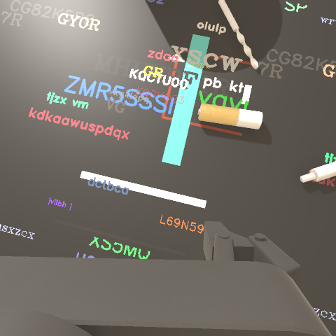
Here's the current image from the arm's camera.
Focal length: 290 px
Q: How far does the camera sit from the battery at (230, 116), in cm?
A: 23.9 cm
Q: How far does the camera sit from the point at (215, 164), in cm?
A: 24.6 cm
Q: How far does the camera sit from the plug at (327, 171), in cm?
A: 23.6 cm
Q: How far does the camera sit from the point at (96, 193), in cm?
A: 24.1 cm
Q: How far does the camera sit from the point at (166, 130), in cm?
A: 25.1 cm
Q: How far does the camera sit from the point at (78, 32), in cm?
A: 26.5 cm
